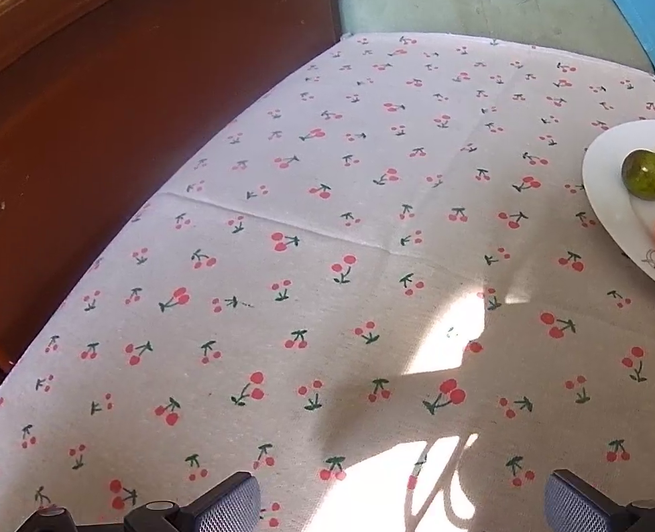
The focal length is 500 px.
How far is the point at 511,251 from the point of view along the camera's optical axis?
25.2 cm

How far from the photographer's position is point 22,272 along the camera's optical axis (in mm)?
274

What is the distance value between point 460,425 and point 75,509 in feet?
0.594

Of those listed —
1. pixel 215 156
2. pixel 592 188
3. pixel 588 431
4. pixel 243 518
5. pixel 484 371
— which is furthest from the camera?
pixel 215 156

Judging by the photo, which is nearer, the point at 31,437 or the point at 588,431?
the point at 588,431

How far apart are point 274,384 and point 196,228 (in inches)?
4.95

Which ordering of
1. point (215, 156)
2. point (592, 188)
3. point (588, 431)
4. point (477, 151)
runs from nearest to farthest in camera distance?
point (588, 431), point (592, 188), point (477, 151), point (215, 156)

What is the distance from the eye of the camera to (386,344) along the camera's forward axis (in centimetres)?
22.5

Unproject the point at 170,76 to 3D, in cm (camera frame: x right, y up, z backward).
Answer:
(-11.4, 13.8, -33.1)

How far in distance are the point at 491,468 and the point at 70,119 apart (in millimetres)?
300

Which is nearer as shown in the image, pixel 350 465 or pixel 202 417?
pixel 350 465

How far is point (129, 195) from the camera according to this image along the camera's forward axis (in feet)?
1.080

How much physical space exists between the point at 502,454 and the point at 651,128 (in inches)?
10.65

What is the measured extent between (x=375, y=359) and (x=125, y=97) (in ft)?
0.779

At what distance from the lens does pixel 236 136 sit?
0.364 meters

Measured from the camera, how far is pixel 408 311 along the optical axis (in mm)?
235

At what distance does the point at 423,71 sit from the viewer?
1.338 feet

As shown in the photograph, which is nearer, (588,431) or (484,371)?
(588,431)

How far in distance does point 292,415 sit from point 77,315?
15.3cm

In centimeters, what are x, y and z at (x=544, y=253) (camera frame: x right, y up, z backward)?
(11.3, 0.9, -24.8)

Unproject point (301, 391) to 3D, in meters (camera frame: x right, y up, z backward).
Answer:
(-0.012, -0.055, -0.216)

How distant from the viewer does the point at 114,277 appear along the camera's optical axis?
28.6 cm

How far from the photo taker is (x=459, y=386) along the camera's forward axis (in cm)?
20.4
